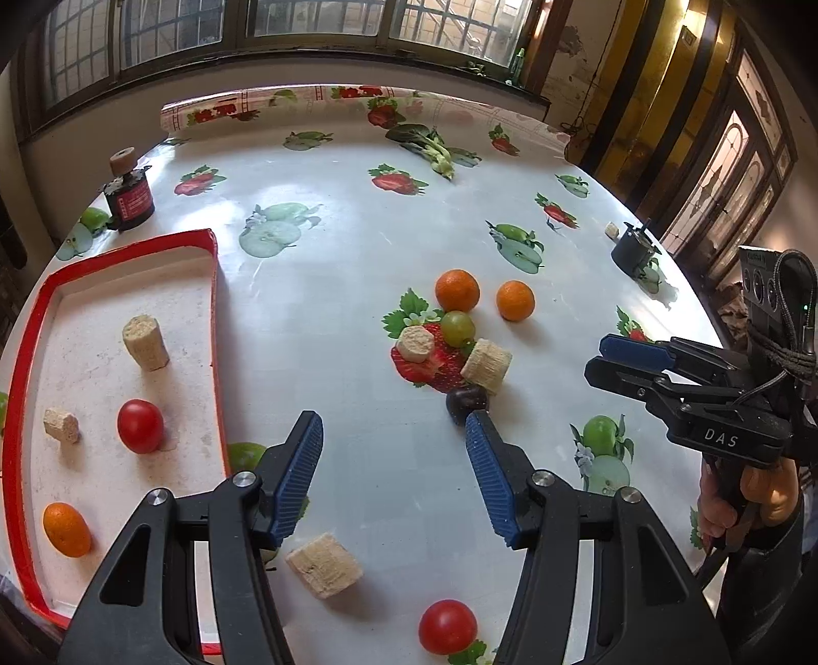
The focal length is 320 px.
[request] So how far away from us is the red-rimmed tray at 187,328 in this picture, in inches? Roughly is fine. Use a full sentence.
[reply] The red-rimmed tray at 187,328 is at a depth of 8 in.
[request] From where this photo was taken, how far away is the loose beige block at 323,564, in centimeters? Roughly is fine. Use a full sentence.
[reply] From where the picture was taken, the loose beige block at 323,564 is about 12 cm away.
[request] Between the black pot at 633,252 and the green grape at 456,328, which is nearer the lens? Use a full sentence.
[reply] In the depth comparison of the green grape at 456,328 and the black pot at 633,252, the closer one is the green grape.
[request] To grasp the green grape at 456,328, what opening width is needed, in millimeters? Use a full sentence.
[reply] The physical width of the green grape at 456,328 comes out to 24 mm.
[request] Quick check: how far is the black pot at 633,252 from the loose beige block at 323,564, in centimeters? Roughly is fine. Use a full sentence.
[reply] Measured point to point, the black pot at 633,252 and the loose beige block at 323,564 are 51 cm apart.
